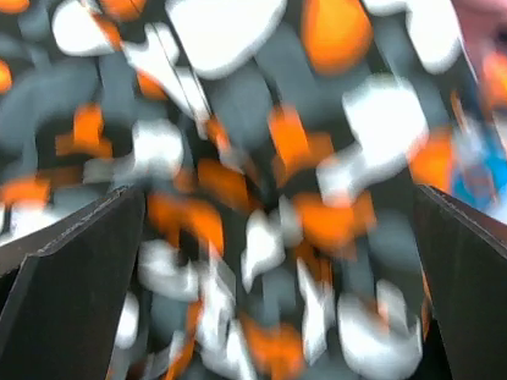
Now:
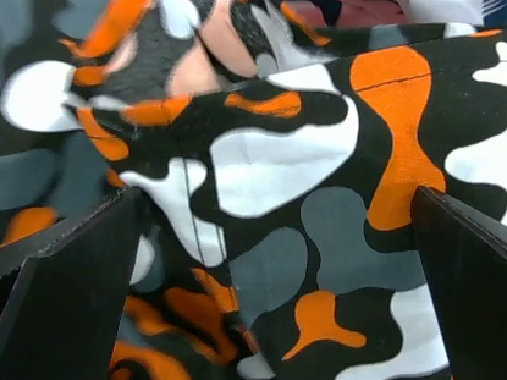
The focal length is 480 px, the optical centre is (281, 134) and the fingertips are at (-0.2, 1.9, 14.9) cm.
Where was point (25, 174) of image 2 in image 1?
[76, 81]
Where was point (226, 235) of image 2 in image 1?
[204, 88]
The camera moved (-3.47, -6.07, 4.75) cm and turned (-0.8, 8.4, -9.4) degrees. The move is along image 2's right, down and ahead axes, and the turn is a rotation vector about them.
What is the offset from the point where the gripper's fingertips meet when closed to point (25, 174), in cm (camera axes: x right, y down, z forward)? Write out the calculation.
Match in image 1: (76, 81)
Lens distortion: small
With the camera's turn undone = (76, 81) rotated by (0.8, -8.4, 9.4) degrees = (0, 28)
Disparity in y = 28 - 174 = -146 px
Pixels from centre = 28 - 134 = -106 px
Depth = (focal length * move down - pixels from centre * move ahead) / disparity = (480 * (-6.07) - (-106) * 4.75) / (-146) = (-2913.6 - (-503.5)) / (-146) = -2410.1 / (-146) = 16.5 cm
Right of the camera = (x - centre x) * depth / focal length = (25 - 281) * 16.5 / 480 = -8.8 cm
Down from the camera = (y - centre y) * depth / focal length = (174 - 134) * 16.5 / 480 = 1.4 cm
From the fingertips = (right, down, depth) - fingertips = (-8.8, 1.4, 16.5) - (-0.2, 1.9, 14.9) = (-8.6, -0.5, 1.6) cm
Between the fingers? no
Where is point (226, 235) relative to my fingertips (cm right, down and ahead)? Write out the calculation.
Match in image 1: (204, 88)
Lens distortion: small
With the camera's turn undone = (204, 88) rotated by (0.8, -8.4, 9.4) degrees = (139, 61)
Disparity in y = 61 - 235 = -174 px
Pixels from centre = 61 - 134 = -73 px
Depth = (focal length * move down - pixels from centre * move ahead) / disparity = (480 * (-6.07) - (-73) * 4.75) / (-174) = (-2913.6 - (-346.75)) / (-174) = -2566.85 / (-174) = 14.8 cm
Right of the camera = (x - centre x) * depth / focal length = (226 - 281) * 14.8 / 480 = -1.7 cm
Down from the camera = (y - centre y) * depth / focal length = (235 - 134) * 14.8 / 480 = 3.1 cm
From the fingertips = (right, down, depth) - fingertips = (-1.7, 3.1, 14.8) - (-0.2, 1.9, 14.9) = (-1.5, 1.2, -0.1) cm
Between the fingers? yes
